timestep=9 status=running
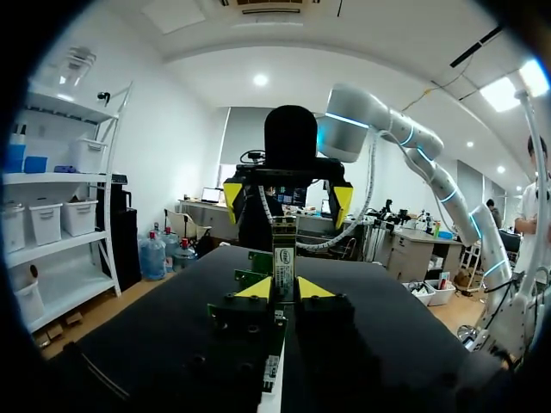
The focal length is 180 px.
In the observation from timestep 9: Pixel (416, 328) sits 0.26 meters from the camera.
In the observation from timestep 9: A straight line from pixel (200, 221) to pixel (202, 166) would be 1.05 meters long.
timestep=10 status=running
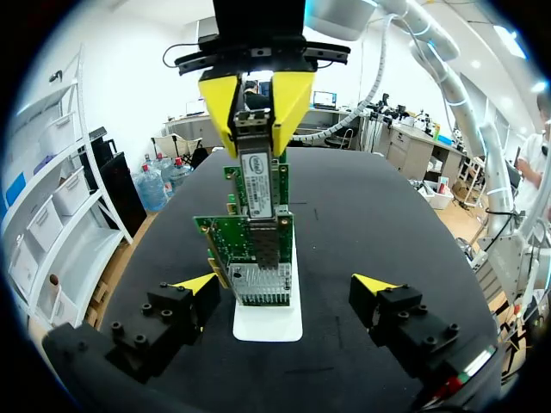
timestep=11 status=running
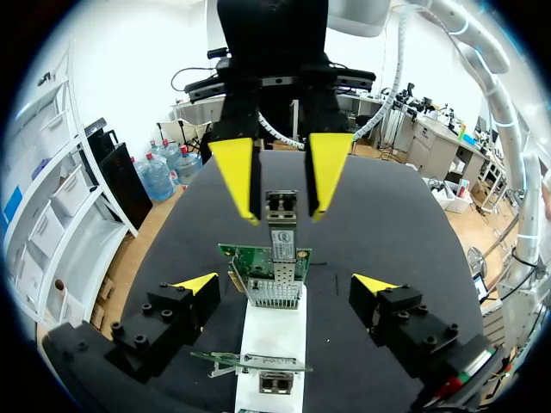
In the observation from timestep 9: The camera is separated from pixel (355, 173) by 2.96 meters.
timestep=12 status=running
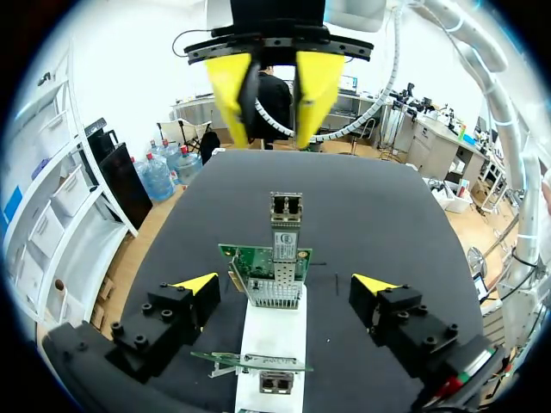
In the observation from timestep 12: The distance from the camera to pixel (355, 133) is 1.69 meters.
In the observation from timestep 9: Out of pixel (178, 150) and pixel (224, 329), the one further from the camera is pixel (178, 150).
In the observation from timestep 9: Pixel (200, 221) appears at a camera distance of 3.23 meters.
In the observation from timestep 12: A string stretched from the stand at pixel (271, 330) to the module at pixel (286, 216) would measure 0.17 meters.
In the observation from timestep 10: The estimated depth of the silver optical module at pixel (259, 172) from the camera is 0.09 meters.
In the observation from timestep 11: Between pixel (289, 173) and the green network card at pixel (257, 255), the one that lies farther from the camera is pixel (289, 173).
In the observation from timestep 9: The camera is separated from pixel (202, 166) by 3.07 meters.
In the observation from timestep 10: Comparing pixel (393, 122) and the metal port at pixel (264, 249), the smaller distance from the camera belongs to the metal port at pixel (264, 249).
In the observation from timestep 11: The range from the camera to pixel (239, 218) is 0.34 meters.
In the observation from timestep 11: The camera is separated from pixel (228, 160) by 0.09 meters.
